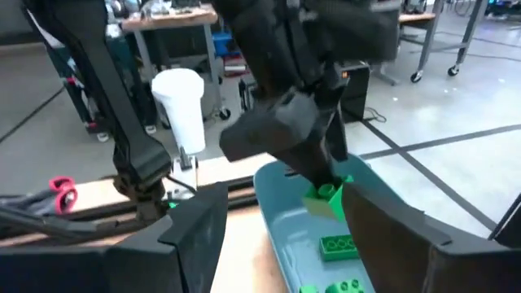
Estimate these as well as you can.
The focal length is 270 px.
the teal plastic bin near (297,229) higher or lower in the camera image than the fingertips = Lower
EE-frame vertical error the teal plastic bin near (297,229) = Down: 24 cm
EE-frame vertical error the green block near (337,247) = Down: 24 cm
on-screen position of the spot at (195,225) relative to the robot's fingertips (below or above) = Below
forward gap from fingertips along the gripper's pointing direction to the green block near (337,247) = 24 cm
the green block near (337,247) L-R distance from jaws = Right: 11 cm
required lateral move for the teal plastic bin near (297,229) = Right
